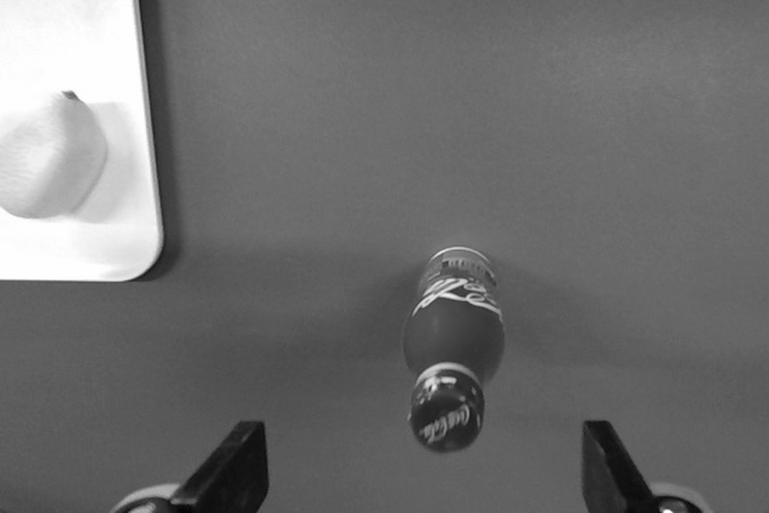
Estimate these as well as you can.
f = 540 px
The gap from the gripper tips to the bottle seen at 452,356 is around 2.6 inches.
